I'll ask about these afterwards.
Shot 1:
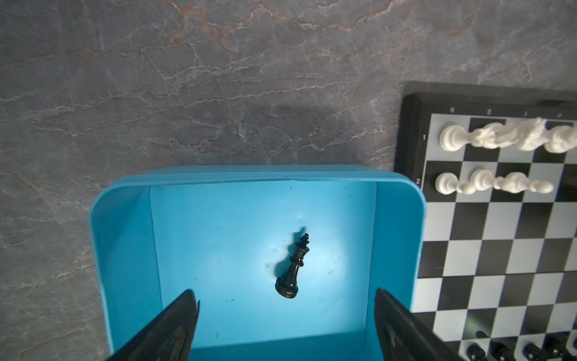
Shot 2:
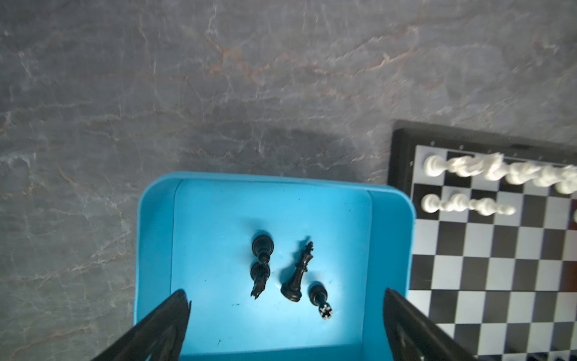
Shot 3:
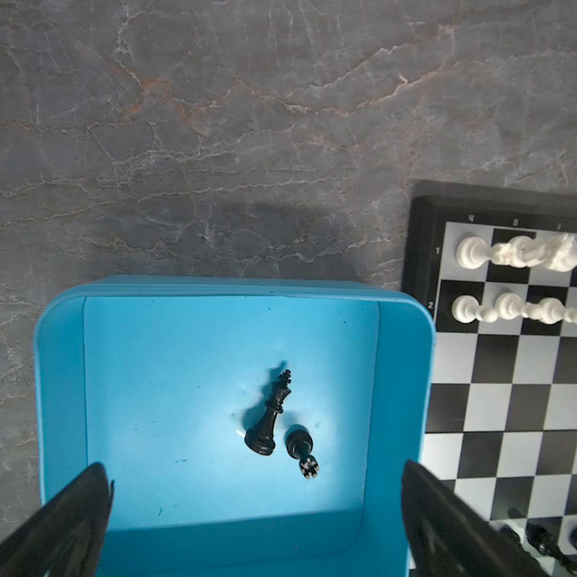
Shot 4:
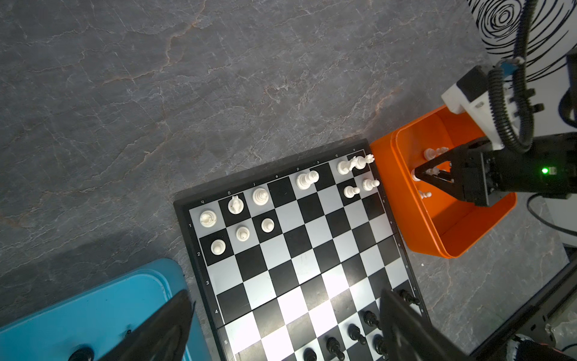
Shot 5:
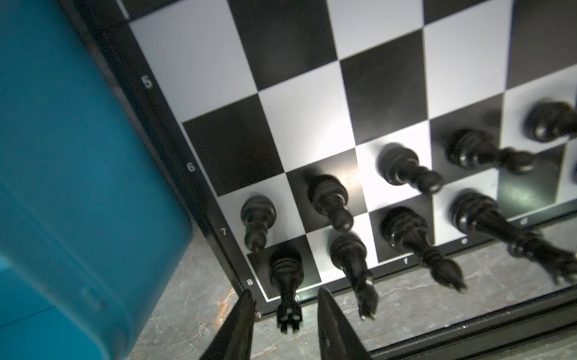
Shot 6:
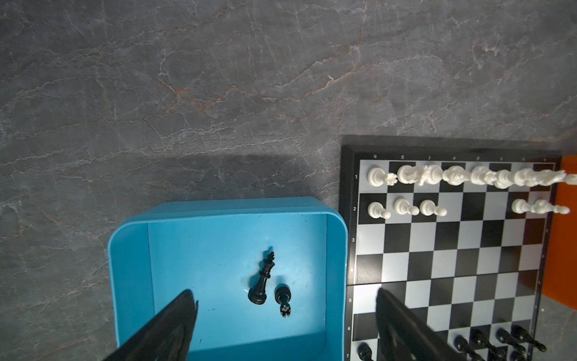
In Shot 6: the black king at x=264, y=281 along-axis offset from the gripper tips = 8.4 cm
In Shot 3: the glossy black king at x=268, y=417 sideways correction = 0.9 cm to the right
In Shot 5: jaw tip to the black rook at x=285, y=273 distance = 1.1 cm
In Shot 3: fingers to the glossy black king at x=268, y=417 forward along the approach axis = 8.5 cm
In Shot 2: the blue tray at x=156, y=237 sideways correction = 9.0 cm to the left
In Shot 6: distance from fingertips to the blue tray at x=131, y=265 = 14.9 cm
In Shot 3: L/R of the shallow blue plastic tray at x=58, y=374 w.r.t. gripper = left
